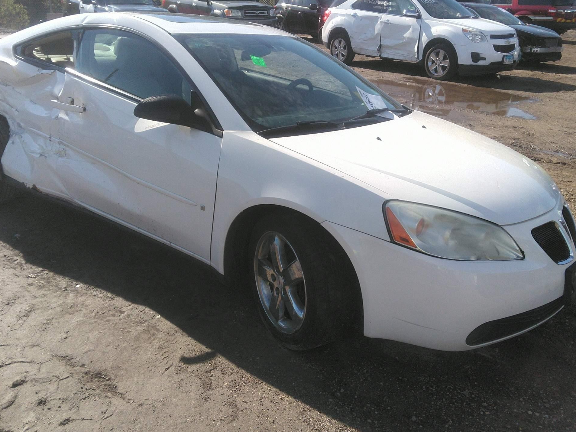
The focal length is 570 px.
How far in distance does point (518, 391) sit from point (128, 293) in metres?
2.22

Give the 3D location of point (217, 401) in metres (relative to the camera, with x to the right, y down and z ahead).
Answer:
(-0.32, 0.83, 2.62)

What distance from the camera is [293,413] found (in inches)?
100

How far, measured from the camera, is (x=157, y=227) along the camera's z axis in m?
3.34

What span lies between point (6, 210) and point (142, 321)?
83.2 inches

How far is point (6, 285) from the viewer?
350 cm

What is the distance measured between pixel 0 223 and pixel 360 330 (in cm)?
307

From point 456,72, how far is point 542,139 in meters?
4.48

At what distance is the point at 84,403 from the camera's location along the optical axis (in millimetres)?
2568

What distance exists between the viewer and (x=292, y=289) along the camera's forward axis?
2.86 m

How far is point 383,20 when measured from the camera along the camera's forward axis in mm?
12344

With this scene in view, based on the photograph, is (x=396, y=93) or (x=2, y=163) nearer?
(x=2, y=163)

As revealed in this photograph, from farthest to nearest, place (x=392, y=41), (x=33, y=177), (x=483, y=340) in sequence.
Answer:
(x=392, y=41) → (x=33, y=177) → (x=483, y=340)

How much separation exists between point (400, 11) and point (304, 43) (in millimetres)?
8854

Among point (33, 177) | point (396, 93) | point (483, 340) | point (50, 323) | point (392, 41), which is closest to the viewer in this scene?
point (483, 340)

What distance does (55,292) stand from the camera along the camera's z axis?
3456mm

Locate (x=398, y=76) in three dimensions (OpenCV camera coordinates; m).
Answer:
(2.38, -2.99, 12.13)

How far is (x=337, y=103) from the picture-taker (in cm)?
348

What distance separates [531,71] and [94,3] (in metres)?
11.5

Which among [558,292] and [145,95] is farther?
[145,95]

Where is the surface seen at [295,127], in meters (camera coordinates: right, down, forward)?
(0.04, -0.48, 3.05)

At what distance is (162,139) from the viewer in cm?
318

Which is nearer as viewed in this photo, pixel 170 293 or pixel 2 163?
pixel 170 293
